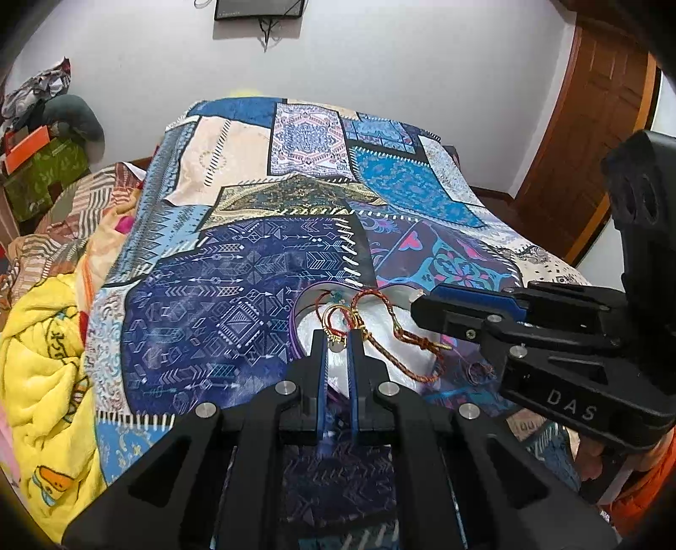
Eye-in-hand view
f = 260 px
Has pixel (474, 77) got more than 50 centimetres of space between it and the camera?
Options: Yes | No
Yes
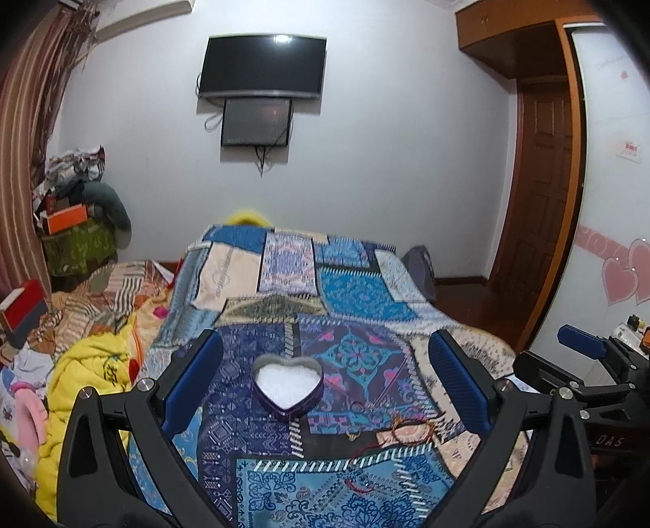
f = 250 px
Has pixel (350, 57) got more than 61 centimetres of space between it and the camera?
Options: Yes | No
Yes
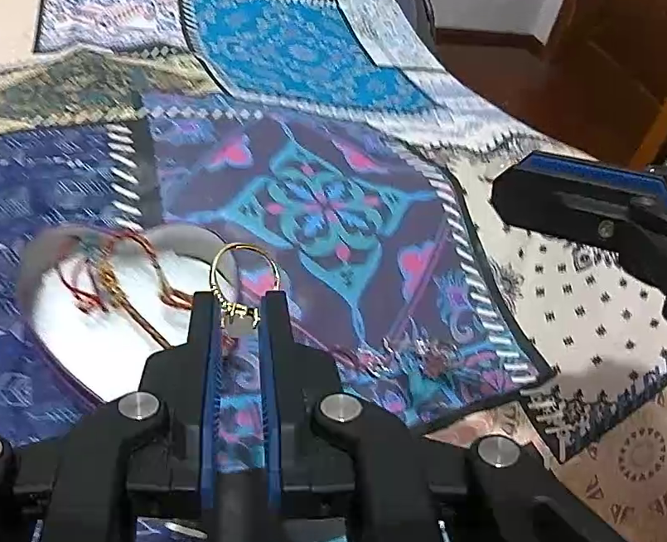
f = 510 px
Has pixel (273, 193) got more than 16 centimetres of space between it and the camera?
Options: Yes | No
Yes
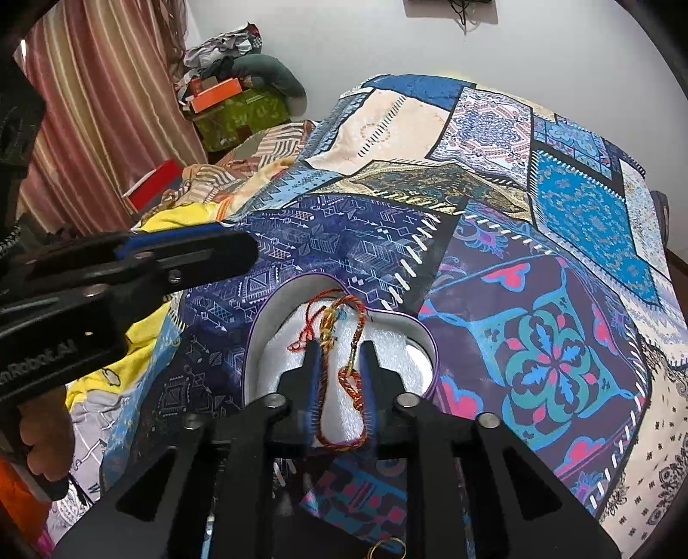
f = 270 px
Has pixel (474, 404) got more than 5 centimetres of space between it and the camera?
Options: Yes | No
Yes
